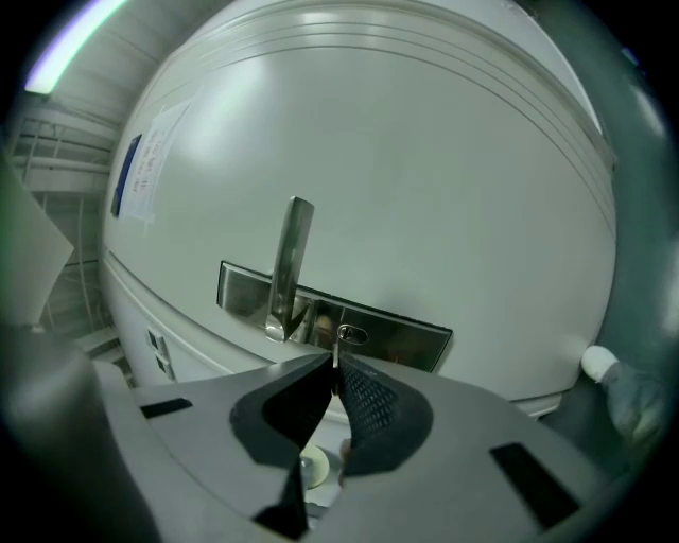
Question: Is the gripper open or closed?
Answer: Closed, or nearly so.

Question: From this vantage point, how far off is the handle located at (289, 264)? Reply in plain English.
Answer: Maybe 12.5 centimeters.

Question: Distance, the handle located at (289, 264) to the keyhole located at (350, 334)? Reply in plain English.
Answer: Best guess: 11.4 centimeters.

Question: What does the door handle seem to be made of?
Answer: It seems to be made of metal.

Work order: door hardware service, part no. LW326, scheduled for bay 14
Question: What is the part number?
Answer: LW326

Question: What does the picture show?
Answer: A gripper with dark fingertips is in front of a pale door with a metal lever handle and a shiny plate, seen through a wide-angle lens.

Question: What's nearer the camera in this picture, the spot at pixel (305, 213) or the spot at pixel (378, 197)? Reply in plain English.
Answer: Should be the spot at pixel (305, 213).

